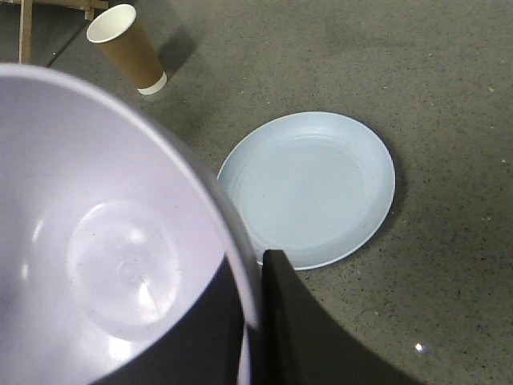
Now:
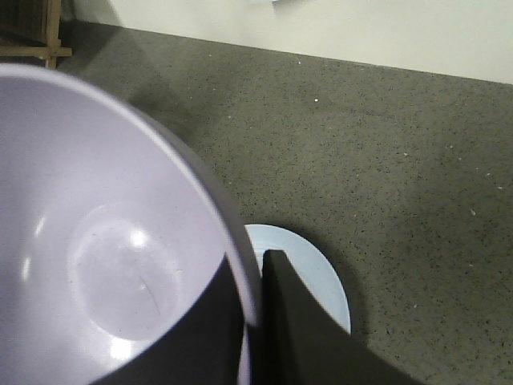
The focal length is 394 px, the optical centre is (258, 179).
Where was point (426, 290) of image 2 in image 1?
[455, 148]
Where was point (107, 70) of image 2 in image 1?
[144, 17]
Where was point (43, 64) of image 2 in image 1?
[82, 16]
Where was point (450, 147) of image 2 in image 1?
[468, 44]
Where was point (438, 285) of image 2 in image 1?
[465, 143]
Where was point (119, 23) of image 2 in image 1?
out of view
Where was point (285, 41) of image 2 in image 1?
out of view
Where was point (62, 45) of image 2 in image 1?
[98, 0]
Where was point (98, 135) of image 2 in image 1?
moved
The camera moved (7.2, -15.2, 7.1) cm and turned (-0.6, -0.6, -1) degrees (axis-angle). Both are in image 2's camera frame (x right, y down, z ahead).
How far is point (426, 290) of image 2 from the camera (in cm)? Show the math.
Same point in image 1: (455, 148)
Lens distortion: small
Without the rotation = (455, 148) rotated by (0.6, 0.6, 1) degrees = (461, 147)
Parallax in y = 147 - 290 = -143 px
Pixels from centre = 147 - 179 = -32 px
Depth = (focal length × move down - pixels from centre × move ahead) / parallax = (394 × (-15.2) - (-32) × 7.1) / (-143) = (-5988.8 - (-227.2)) / (-143) = -5761.6 / (-143) = 40.3 cm
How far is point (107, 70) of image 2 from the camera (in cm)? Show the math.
Same point in image 1: (144, 17)
Lens distortion: small
Without the rotation = (144, 17) rotated by (0.6, 0.6, 1) degrees = (151, 11)
Parallax in y = 11 - 70 = -59 px
Pixels from centre = 11 - 179 = -168 px
Depth = (focal length × move down - pixels from centre × move ahead) / parallax = (394 × (-15.2) - (-168) × 7.1) / (-59) = (-5988.8 - (-1192.8)) / (-59) = -4796 / (-59) = 81.3 cm
